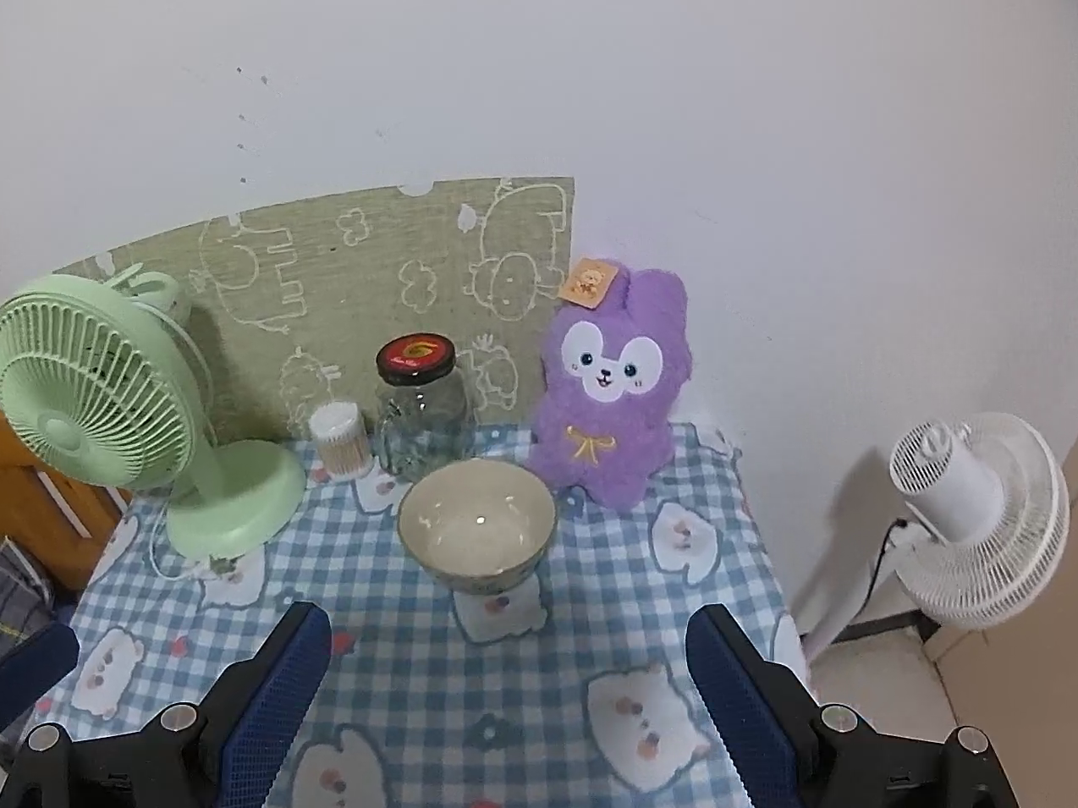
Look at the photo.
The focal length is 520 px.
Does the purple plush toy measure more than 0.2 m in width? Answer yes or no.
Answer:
no
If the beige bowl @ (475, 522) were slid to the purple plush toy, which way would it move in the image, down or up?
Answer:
up
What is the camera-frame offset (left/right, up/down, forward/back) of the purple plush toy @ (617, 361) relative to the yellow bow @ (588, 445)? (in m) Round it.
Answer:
right 0.02, up 0.07, back 0.03
